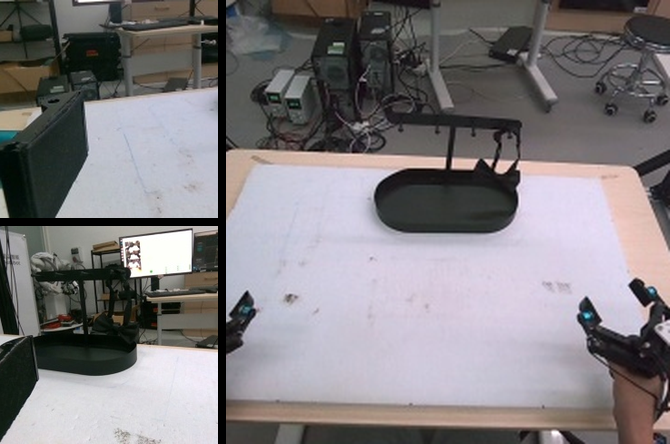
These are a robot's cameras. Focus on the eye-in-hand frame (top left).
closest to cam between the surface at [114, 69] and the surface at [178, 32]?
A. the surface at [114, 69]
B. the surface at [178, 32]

B. the surface at [178, 32]

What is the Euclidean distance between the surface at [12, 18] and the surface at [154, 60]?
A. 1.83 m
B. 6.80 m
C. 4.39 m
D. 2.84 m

A. 1.83 m

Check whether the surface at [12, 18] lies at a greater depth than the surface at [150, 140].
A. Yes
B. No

A. Yes

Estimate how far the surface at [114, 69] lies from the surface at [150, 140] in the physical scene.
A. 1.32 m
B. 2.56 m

B. 2.56 m

